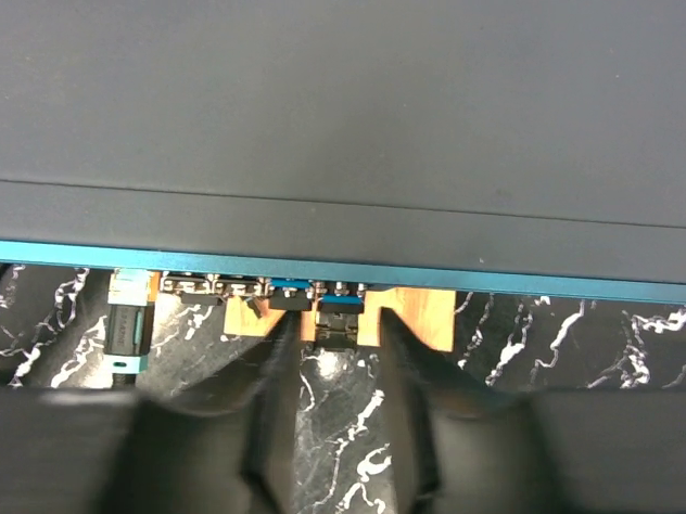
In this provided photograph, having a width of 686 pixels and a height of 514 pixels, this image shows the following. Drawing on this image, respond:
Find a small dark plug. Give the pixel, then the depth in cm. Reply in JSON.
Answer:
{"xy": [340, 334], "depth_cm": 14.1}

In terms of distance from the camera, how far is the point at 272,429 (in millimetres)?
75

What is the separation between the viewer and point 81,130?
11.2 centimetres

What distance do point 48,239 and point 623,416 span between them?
12.5 cm

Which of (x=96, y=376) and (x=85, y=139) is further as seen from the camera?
(x=96, y=376)

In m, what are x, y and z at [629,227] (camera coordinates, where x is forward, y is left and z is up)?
(0.116, -0.079, 0.008)

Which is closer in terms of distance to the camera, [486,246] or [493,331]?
[486,246]

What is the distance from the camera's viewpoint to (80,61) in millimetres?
115

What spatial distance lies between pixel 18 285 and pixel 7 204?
14.60 inches

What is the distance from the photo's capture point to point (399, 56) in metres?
0.12

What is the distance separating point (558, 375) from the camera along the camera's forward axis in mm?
438

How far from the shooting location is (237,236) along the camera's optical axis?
11.1 centimetres

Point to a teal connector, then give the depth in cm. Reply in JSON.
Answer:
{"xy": [128, 323], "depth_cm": 12.9}

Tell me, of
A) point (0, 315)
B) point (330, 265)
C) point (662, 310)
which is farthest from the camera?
point (662, 310)

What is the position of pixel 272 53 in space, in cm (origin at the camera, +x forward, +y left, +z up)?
(11.8, 1.9, 5.6)

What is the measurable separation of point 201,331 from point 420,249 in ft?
1.14

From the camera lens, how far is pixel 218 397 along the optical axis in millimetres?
74

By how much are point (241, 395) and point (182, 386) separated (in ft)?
1.21

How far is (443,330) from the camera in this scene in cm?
42.0
